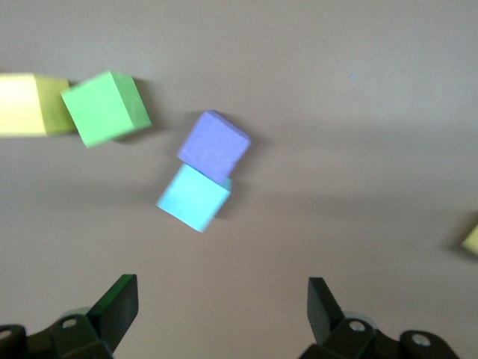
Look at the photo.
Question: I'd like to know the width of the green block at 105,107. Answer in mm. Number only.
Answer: 79

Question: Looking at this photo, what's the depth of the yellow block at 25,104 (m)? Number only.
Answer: 0.302

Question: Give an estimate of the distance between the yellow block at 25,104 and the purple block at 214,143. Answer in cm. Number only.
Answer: 20.2

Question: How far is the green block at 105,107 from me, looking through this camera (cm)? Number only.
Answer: 30.2

